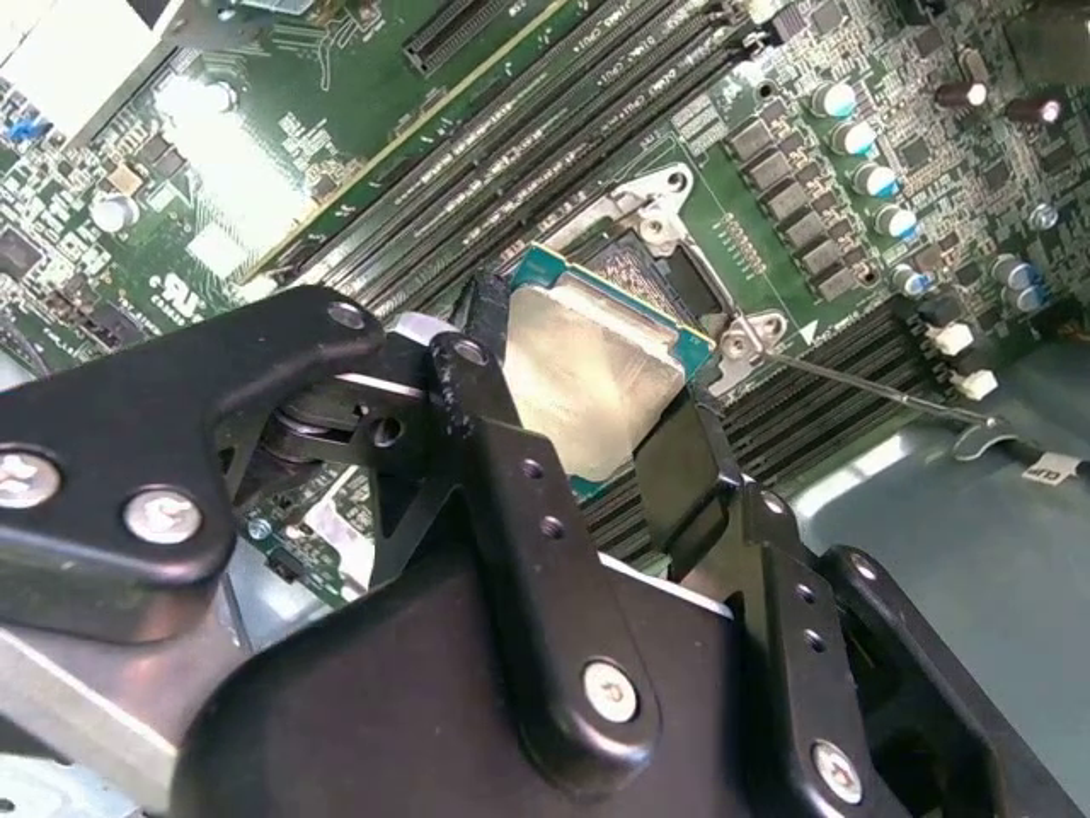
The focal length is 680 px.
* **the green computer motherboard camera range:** 0.153 metres.
